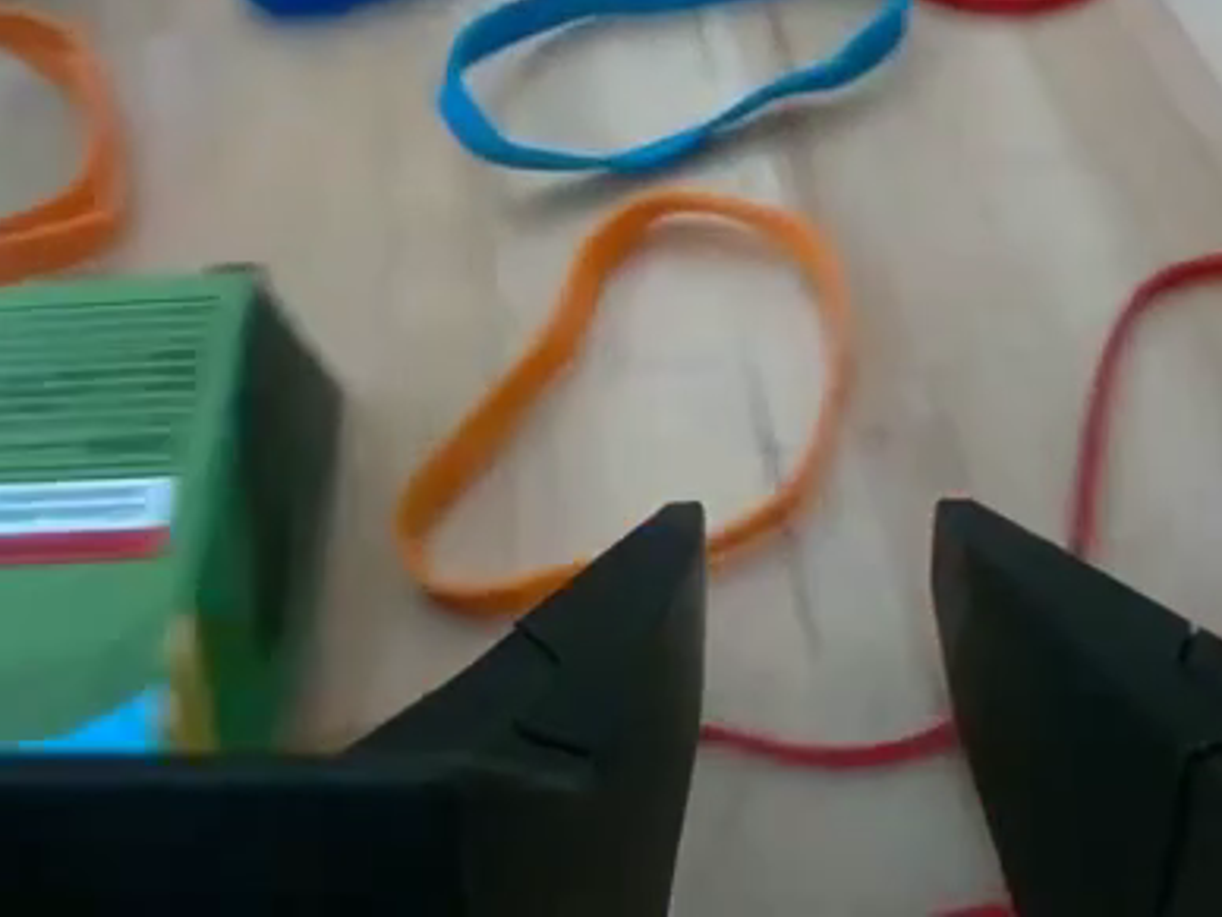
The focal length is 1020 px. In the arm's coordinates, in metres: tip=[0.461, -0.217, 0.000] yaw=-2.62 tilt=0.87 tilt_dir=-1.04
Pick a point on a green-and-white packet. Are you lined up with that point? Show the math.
Green-and-white packet: pixel (4, 508)
Where the gripper would land if lowered straight down: (822, 569)
Error right in the image ≈ -0.080 m
Error up in the image ≈ -0.003 m
Image right, in the arm's axes = (cos(yaw), sin(yaw)) = (cos(-2.62), sin(-2.62)) = (-0.867, -0.498)
Image up, in the arm's axes = (-sin(yaw), cos(yaw)) = (0.498, -0.867)
Move = error right · image right + error up · image up = -0.080 · (-0.867, -0.498) + (-0.003) · (0.498, -0.867) = (0.068, 0.042) m
Goal = tip + move = (0.461, -0.217) + (0.068, 0.042) = (0.529, -0.175) m
Distance to move = √(0.068² + 0.042²) = 0.080 m
Lined up (within 0.02 m)? 0.080 ≥ 0.02, so no
